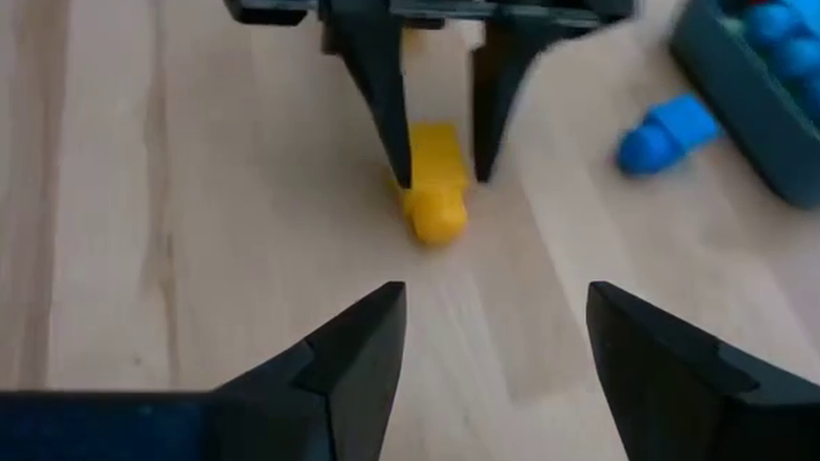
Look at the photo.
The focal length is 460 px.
Along the gripper's pointing direction, the yellow block near (x=431, y=200) lies ahead of the fingertips by 12.0 centimeters.
The side offset from the fingertips to the blue block near (x=678, y=126) works out to 12.7 centimeters right.
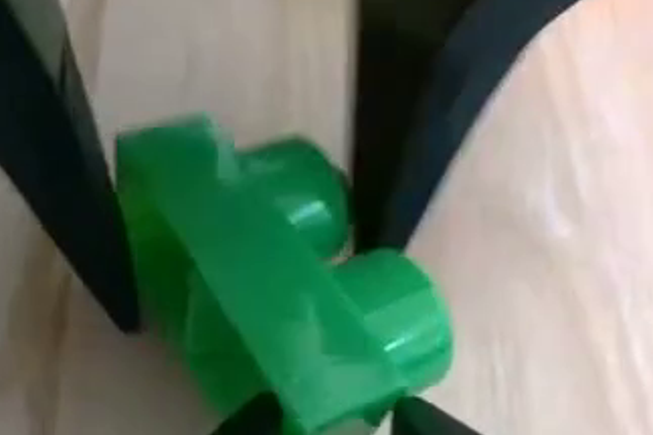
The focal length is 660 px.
The side offset from the fingertips to the small green block works out to 0.6 centimeters left.
